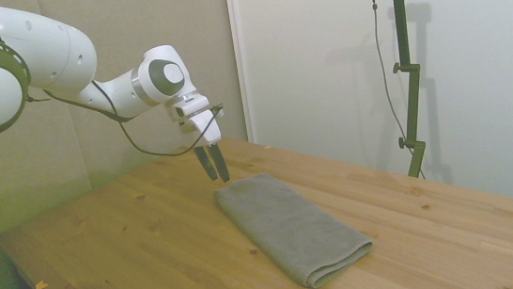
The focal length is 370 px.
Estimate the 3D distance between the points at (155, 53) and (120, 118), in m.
0.16
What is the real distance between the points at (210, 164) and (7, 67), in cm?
57.6
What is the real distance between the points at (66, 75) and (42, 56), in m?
0.05
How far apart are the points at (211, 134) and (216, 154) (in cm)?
6.6
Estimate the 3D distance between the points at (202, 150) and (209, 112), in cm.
15.7
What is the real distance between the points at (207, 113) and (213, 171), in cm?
19.7
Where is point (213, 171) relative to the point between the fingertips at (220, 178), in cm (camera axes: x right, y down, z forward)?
-2.1, -0.8, 3.6
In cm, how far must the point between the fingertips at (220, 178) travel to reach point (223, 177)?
5.0
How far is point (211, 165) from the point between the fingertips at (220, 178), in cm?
5.2
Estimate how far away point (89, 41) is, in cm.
60.8
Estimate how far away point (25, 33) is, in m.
0.51
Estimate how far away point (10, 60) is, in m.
0.45
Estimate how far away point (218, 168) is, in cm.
85.8
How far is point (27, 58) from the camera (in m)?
0.51
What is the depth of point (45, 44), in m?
0.53
